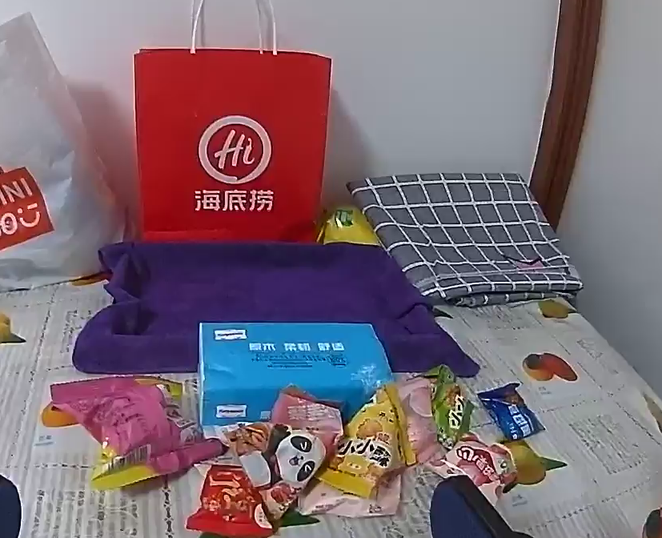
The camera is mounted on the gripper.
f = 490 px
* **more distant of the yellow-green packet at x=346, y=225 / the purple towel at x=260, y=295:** yellow-green packet
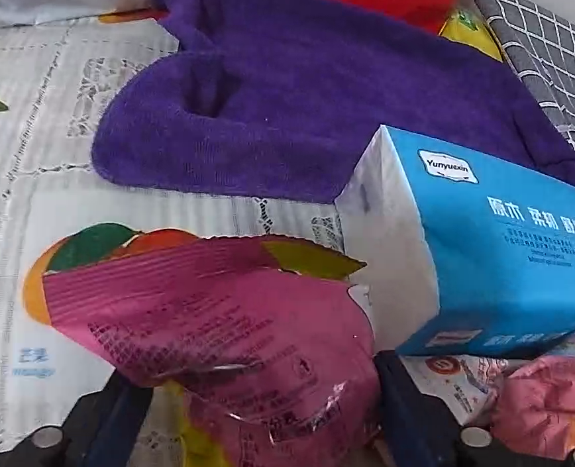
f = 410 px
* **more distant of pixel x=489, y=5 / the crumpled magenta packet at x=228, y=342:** pixel x=489, y=5
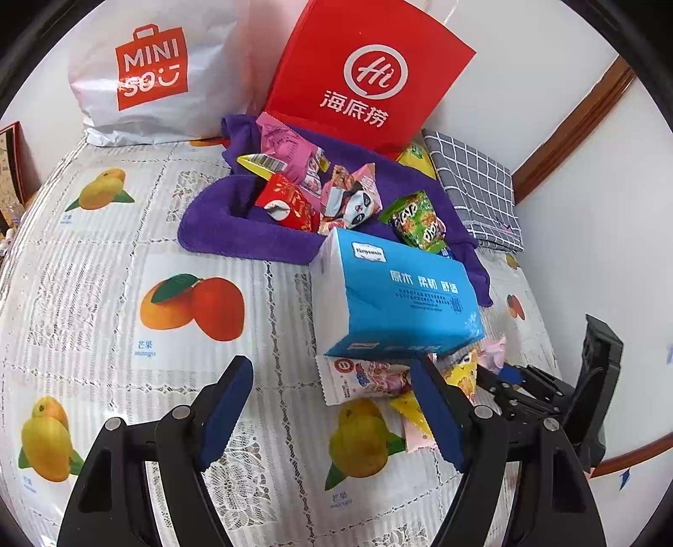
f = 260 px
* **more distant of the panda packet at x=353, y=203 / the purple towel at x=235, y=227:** panda packet
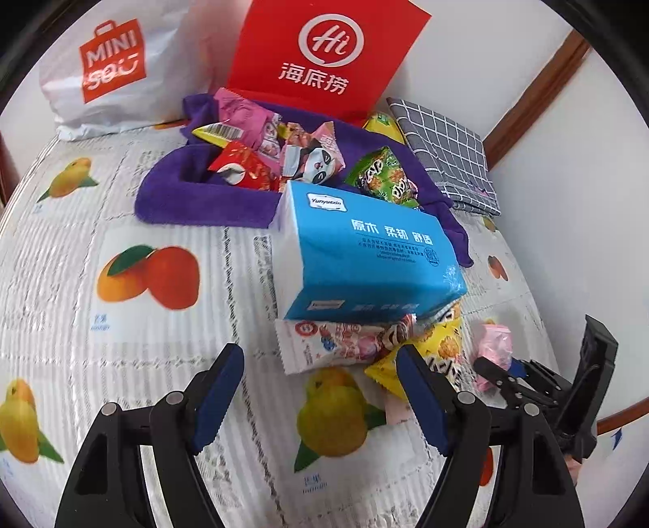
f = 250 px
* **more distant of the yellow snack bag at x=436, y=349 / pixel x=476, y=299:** pixel x=476, y=299
